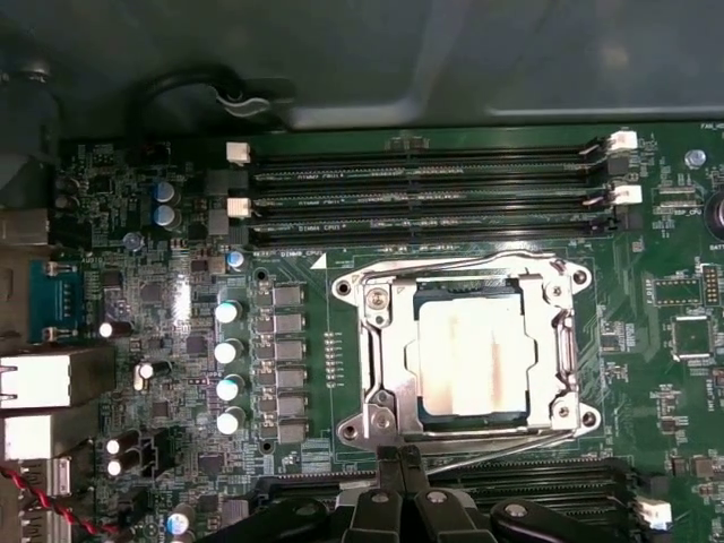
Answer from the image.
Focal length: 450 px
I wonder if the cpu cover at (385, 341) is further away from the camera than point (169, 82).
Yes.
Please compute the straight-line distance between the cpu cover at (385, 341) and point (568, 206).
3.5 in.
How far from the camera would you say point (617, 509) is?
6.6 in.
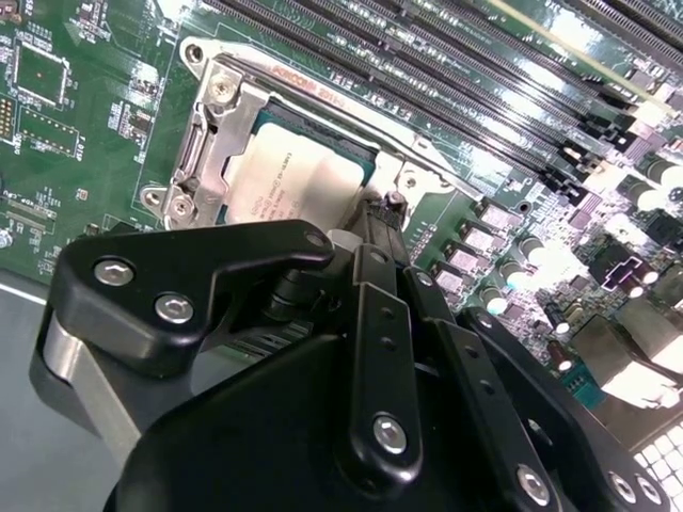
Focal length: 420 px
I wonder if point (385, 467) is further away from the camera than point (319, 178).
No.
Please compute the straight-line distance between point (402, 94) and the cpu cover at (212, 137).
2.5 in.
How far from the camera would you say the cpu cover at (212, 137) is?
5.6 in.
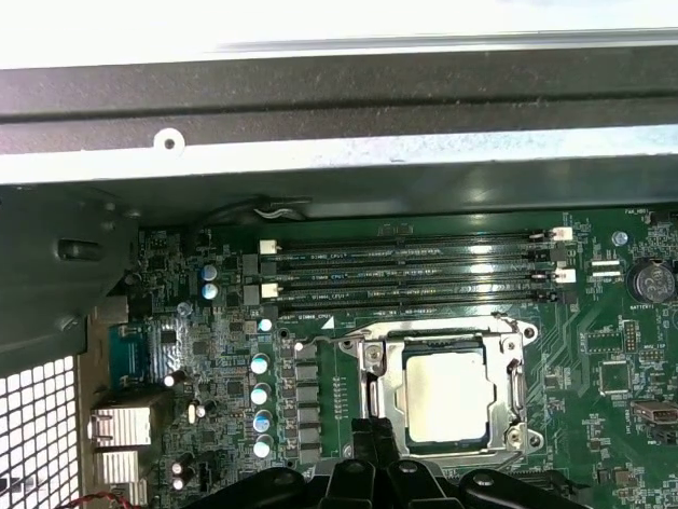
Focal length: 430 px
I wonder if the coin battery at (651, 280) is further away from the camera than point (56, 289).
Yes.
Please compute the straight-line distance between the coin battery at (651, 280) and the cpu cover at (388, 396).
5.8 in.
How far from the camera would you say point (362, 90) is?
2.7 in.
